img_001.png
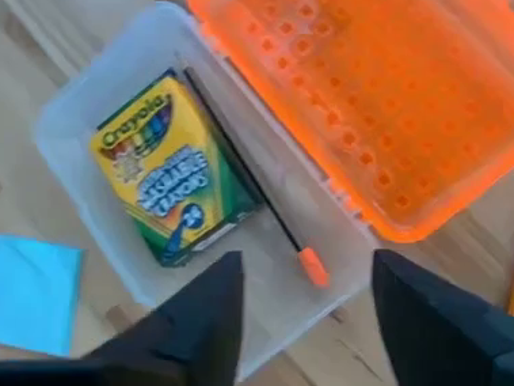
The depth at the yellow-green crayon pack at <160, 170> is 10.8 in.
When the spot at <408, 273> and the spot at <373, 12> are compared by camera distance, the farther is the spot at <373, 12>.
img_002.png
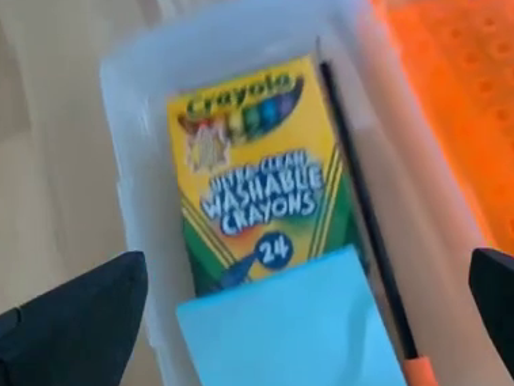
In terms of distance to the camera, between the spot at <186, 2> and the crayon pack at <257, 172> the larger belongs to the spot at <186, 2>.
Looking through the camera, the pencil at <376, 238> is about 7.6 in away.
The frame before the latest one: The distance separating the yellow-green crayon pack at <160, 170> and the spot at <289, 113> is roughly 3.5 in.
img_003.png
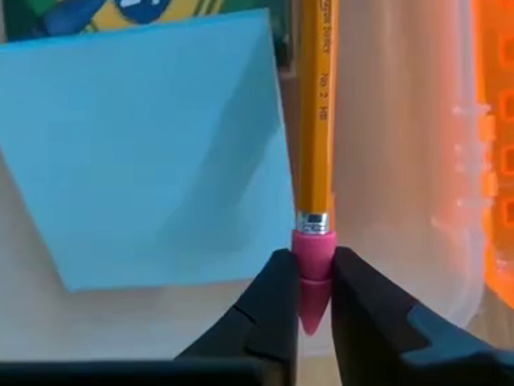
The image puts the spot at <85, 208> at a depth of 4.8 in.
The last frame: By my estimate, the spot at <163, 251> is 4.9 in from the camera.
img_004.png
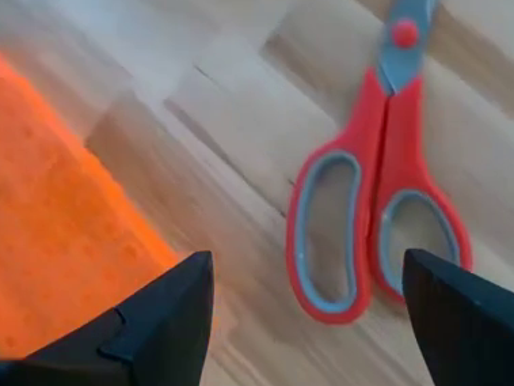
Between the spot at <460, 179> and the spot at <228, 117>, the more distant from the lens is the spot at <228, 117>.
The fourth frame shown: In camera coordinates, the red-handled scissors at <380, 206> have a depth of 7.0 in.
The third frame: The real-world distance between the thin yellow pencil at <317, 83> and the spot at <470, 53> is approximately 2.5 in.
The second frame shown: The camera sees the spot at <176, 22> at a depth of 8.5 in.
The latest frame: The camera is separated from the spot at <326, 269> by 7.3 in.
